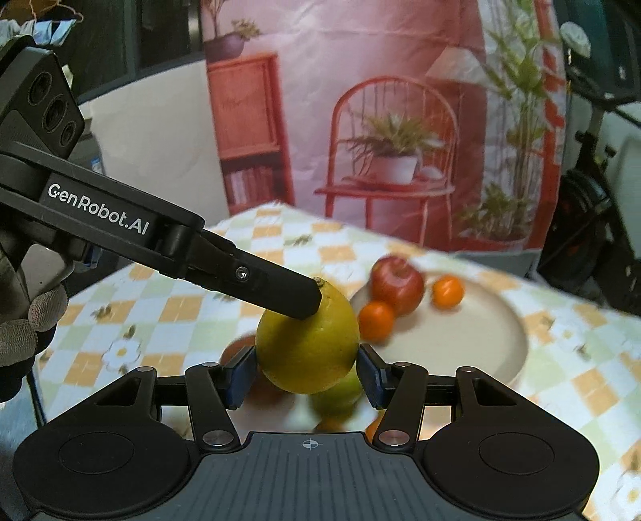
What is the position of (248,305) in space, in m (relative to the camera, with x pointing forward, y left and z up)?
(0.366, 0.073, -0.031)

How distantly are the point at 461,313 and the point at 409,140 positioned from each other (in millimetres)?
682

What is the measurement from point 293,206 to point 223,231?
1.243ft

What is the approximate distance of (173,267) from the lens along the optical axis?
0.255 ft

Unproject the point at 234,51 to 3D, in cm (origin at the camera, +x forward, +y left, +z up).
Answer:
(64.0, 20.3, 64.3)

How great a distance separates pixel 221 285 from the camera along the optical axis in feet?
0.339

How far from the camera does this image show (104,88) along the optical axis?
0.946 m

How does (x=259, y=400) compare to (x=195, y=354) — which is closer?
(x=259, y=400)

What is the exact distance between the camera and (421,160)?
32.51 inches

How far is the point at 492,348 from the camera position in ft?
0.841

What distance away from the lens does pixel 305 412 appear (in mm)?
232

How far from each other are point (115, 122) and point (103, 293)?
1019mm

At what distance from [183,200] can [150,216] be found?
49.57 inches

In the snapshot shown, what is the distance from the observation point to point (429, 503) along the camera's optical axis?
0.037m

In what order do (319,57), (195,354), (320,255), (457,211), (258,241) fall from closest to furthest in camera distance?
(195,354) → (320,255) → (258,241) → (319,57) → (457,211)

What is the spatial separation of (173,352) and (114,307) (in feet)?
0.537

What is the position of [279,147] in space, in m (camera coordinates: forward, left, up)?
(0.805, 0.079, 0.384)

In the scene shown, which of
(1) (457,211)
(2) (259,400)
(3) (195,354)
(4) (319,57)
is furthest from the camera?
(1) (457,211)

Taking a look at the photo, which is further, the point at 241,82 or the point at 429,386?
the point at 241,82

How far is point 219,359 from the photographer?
0.949ft

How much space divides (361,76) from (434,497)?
0.904m

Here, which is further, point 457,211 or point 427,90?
point 457,211

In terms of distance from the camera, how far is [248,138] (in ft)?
2.581
